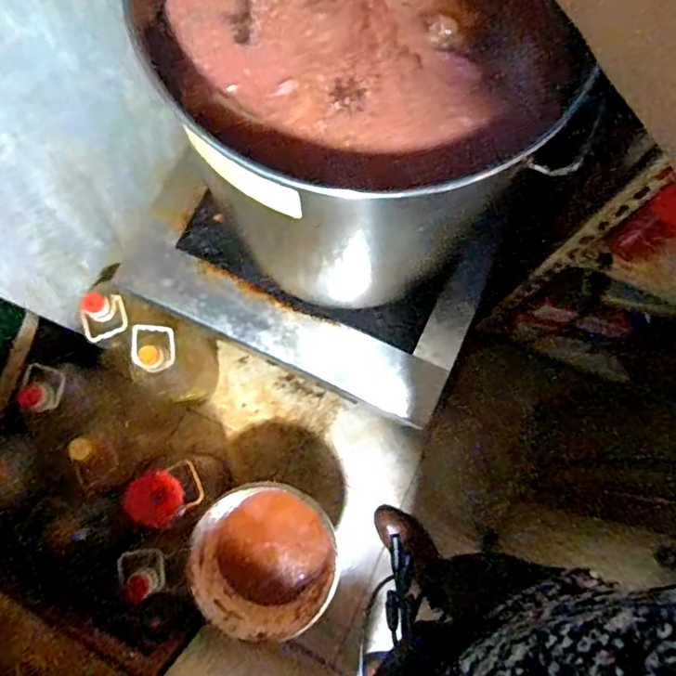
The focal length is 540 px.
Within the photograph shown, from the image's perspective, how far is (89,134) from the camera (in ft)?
3.544

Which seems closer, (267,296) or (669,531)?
(267,296)

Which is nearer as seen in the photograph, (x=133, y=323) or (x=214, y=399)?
(x=133, y=323)

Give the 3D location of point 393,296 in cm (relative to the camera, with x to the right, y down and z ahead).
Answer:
(10.3, -7.7, 101.4)

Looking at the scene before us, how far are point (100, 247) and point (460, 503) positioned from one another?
3.570 feet

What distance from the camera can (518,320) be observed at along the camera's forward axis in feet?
4.237

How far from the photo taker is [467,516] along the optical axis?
4.618ft

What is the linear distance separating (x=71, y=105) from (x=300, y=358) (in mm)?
635

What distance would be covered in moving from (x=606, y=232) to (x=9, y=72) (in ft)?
3.120

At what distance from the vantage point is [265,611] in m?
1.156

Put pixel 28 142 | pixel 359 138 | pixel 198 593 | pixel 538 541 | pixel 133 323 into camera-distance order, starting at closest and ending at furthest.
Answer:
1. pixel 359 138
2. pixel 28 142
3. pixel 198 593
4. pixel 133 323
5. pixel 538 541

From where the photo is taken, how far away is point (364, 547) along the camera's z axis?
4.514ft

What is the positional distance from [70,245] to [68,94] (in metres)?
0.304

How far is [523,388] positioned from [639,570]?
474 mm

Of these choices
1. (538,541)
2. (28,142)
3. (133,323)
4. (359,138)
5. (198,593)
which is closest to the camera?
(359,138)

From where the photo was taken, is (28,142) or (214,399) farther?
(214,399)

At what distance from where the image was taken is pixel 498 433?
4.593 feet

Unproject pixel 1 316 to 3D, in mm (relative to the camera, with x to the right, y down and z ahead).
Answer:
(-663, -43, 1067)

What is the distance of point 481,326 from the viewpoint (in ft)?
4.410

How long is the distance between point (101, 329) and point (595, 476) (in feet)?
3.859

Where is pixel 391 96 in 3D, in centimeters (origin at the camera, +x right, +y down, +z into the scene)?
(6.3, -28.4, 63.6)

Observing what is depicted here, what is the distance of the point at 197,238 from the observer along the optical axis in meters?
1.035

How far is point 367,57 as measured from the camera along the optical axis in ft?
2.138
